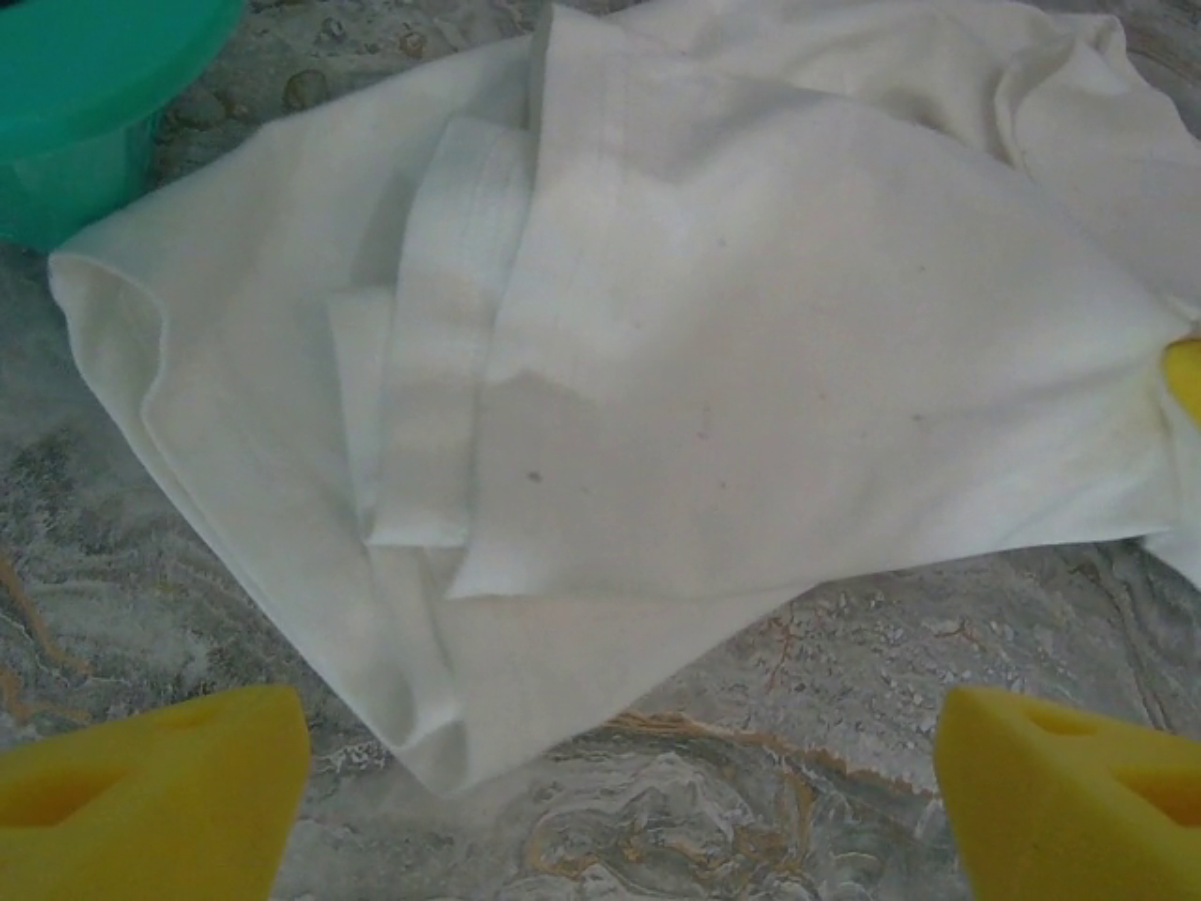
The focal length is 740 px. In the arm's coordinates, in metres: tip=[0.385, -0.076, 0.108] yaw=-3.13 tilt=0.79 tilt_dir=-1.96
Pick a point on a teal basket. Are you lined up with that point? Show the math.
Teal basket: at (94, 76)
Where the gripper would land if it went straight down: (484, 695)
Offset right in the picture ≈ -0.064 m
Offset up in the picture ≈ 0.067 m
Picture right, in the arm's axes = (cos(yaw), sin(yaw)) = (cos(-3.13), sin(-3.13)) = (-1.000, -0.012)
Picture up, in the arm's axes = (-sin(yaw), cos(yaw)) = (0.012, -1.000)
Move = offset right × picture right + offset up × picture up = -0.064 × (-1.000, -0.012) + 0.067 × (0.012, -1.000) = (0.065, -0.066) m
Goal = tip + move = (0.385, -0.076) + (0.065, -0.066) = (0.450, -0.142) m
Distance to move = √(0.065² + (-0.066)²) = 0.093 m
Lined up (within 0.02 m)? 0.093 ≥ 0.02, so no
